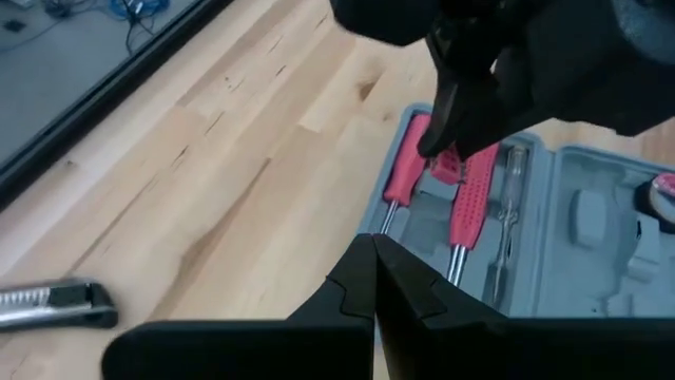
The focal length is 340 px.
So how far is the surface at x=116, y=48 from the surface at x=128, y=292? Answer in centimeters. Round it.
Approx. 184 centimeters.
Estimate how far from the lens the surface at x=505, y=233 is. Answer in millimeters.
Approx. 262 millimeters.
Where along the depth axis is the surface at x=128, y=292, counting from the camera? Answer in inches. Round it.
Approx. 10 inches.
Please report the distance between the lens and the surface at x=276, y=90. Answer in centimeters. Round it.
Approx. 36 centimeters.
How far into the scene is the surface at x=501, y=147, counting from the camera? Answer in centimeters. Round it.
Approx. 30 centimeters.
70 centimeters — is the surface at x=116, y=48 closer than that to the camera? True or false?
False.
